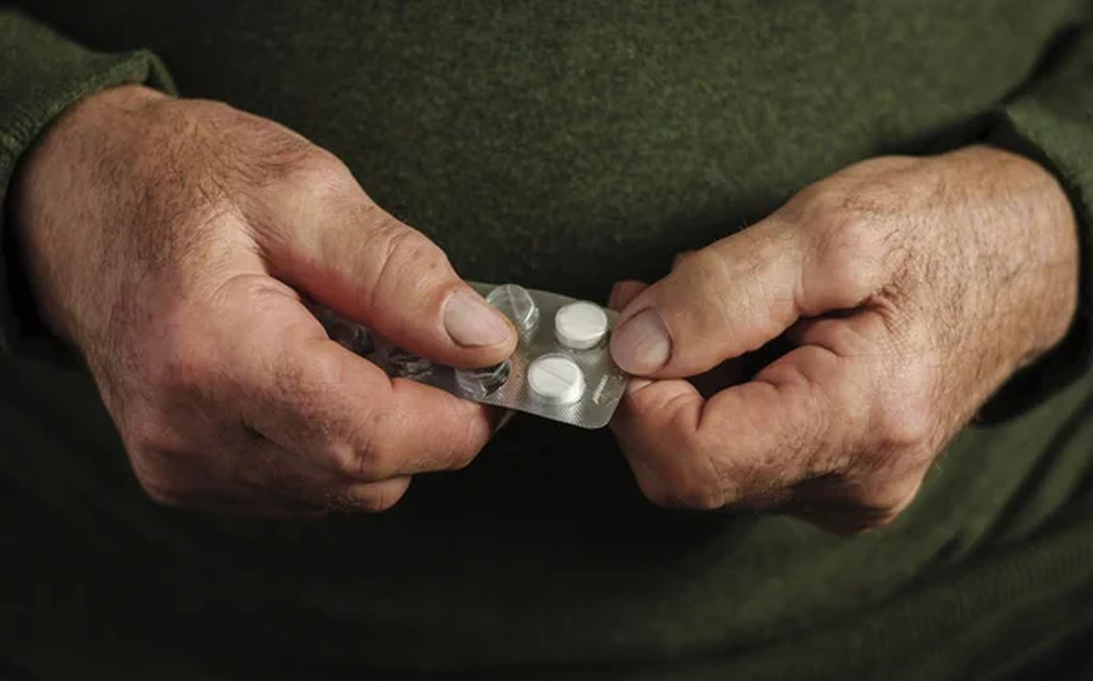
> Give me the range from the camera to the blister pack. In millimeters, please. Roughly is fine. Answer in JSON.
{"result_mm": 406}
